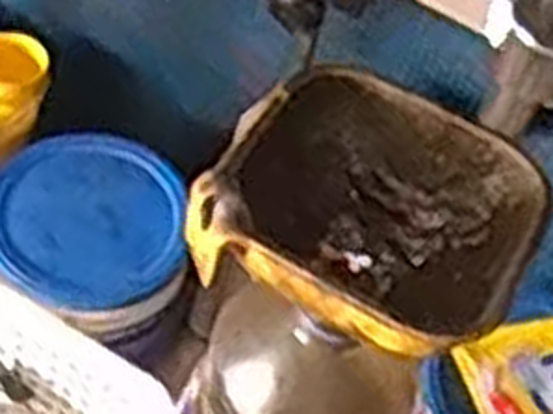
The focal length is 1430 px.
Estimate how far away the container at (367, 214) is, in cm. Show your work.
Edge pixels: (198, 179), (514, 298)
Actual size ≈ 10.8 cm
Apparent size = √((514 - 198)² + (298 - 179)²) = 338 px
Distance = focal length × actual size / apparent size = 1430 × 10.8 / 338 = 45.7 cm
